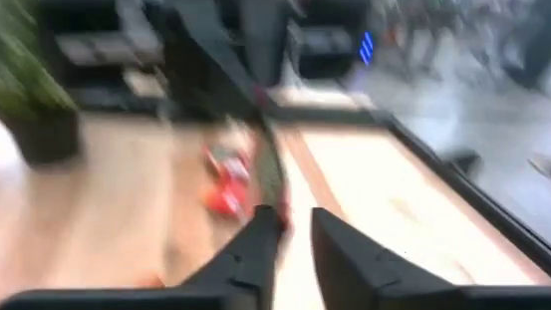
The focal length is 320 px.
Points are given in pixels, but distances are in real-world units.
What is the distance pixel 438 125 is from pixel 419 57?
1551 mm

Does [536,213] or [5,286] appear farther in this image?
[536,213]

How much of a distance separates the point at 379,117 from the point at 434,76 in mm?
4001

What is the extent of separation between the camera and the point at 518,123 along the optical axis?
135.07 inches

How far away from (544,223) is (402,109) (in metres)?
1.660

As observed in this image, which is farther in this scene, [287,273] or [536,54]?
[536,54]

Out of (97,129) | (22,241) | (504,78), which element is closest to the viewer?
(22,241)

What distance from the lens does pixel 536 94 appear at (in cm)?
395.0

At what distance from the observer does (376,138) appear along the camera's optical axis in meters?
0.599

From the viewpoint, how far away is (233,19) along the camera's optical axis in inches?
7.14

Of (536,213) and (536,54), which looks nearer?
(536,213)

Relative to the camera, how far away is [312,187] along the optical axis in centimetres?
42.6

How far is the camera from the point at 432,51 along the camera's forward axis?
4.261 meters

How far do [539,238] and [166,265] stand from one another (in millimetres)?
416

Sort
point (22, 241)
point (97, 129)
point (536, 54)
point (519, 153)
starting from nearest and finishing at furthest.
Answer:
point (22, 241), point (97, 129), point (519, 153), point (536, 54)

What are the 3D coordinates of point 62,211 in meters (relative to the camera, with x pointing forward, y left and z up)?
(0.312, 0.213, -0.057)

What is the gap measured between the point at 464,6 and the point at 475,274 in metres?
4.574

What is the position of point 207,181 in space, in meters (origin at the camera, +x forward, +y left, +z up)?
(0.397, 0.084, -0.033)

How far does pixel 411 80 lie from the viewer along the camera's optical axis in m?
4.113

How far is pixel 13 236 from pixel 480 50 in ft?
15.863

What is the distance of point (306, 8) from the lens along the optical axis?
202mm

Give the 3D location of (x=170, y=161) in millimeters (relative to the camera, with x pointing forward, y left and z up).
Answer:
(420, 138, -9)

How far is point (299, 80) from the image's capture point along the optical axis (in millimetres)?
233
